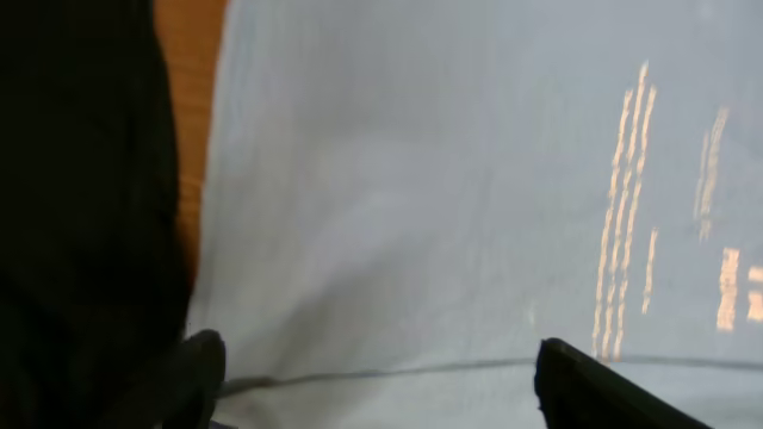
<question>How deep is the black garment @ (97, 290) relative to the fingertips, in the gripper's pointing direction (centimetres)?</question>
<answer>8.7 cm or so.</answer>
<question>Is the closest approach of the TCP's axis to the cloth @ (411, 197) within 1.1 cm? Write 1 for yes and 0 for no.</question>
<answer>0</answer>
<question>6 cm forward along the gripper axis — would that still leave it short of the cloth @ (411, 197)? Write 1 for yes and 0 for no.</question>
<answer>1</answer>
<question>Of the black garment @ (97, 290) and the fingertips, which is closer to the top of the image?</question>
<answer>The black garment @ (97, 290) is nearer the top of the image than the fingertips.</answer>
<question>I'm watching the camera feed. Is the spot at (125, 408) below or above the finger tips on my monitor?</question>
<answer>The spot at (125, 408) appears below the finger tips in the photo.</answer>
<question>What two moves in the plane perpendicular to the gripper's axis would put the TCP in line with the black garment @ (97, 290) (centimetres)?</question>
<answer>Move 14.4 cm to the left and 4.7 cm down.</answer>
